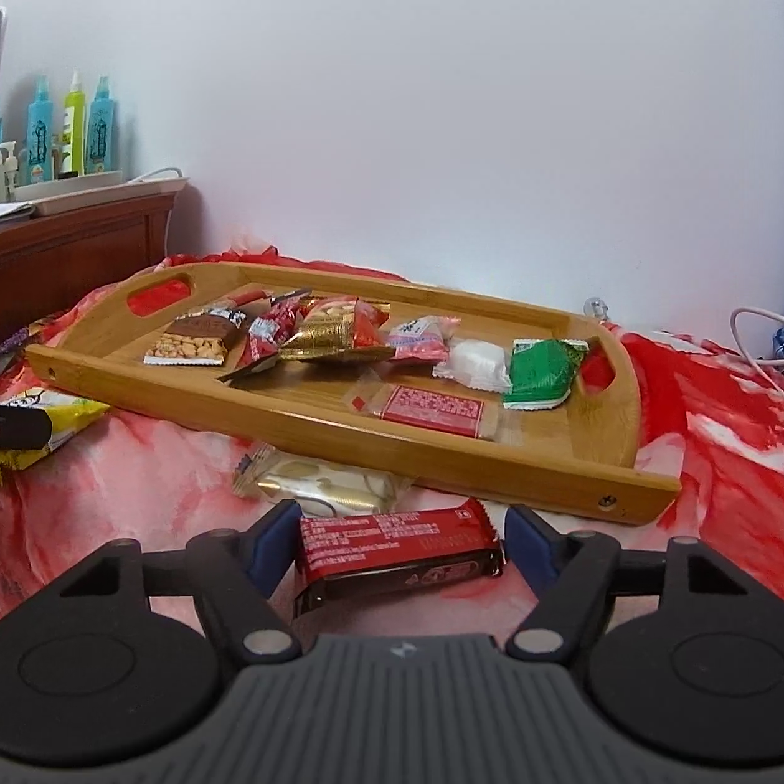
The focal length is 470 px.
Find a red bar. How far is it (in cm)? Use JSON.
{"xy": [395, 552], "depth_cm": 12.7}
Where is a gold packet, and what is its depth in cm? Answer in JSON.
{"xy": [324, 486], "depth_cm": 17.8}
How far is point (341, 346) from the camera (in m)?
0.25
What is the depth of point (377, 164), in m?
0.59
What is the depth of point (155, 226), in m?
0.57
